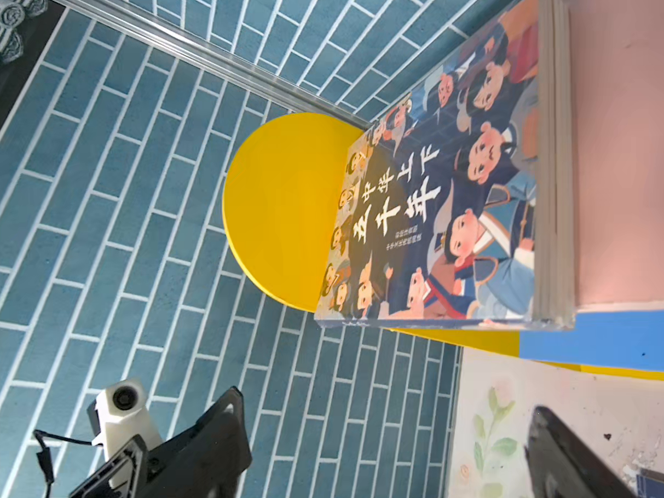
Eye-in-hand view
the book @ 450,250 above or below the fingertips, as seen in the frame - Above.
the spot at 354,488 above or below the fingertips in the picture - Below.
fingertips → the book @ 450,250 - 5 inches.
